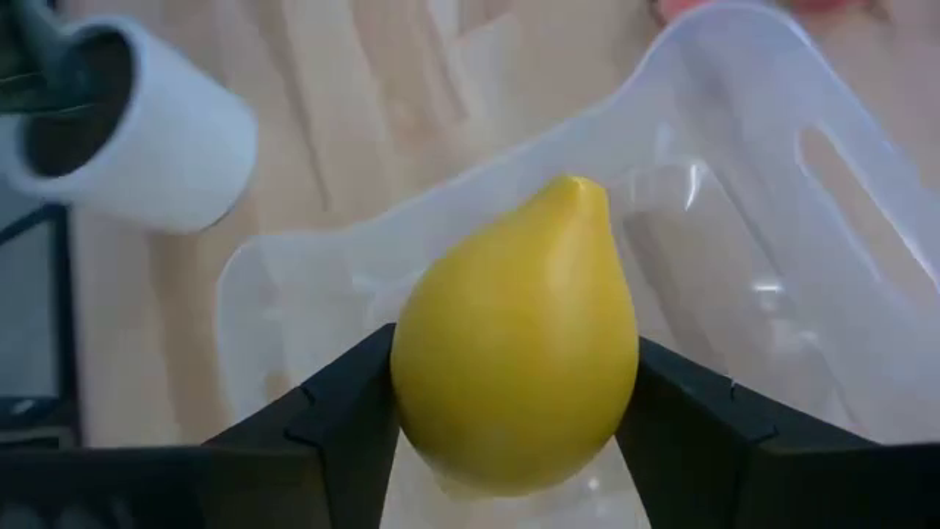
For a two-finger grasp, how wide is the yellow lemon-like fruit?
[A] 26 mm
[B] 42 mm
B
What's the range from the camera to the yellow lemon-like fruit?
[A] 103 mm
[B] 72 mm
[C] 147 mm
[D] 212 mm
B
